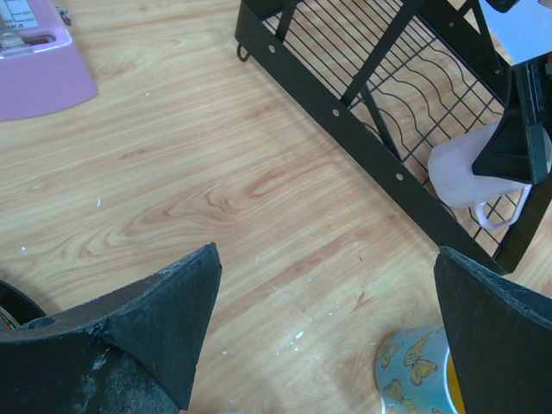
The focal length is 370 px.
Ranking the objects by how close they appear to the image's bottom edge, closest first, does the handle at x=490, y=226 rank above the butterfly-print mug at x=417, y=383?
no
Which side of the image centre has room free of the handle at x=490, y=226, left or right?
left
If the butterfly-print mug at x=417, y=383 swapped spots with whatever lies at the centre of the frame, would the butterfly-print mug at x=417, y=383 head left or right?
left
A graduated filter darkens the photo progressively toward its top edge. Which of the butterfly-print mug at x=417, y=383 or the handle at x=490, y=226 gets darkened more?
the handle
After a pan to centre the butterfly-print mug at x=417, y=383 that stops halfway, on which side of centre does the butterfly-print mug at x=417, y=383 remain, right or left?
right
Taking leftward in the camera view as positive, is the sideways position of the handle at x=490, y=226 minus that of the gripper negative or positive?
negative
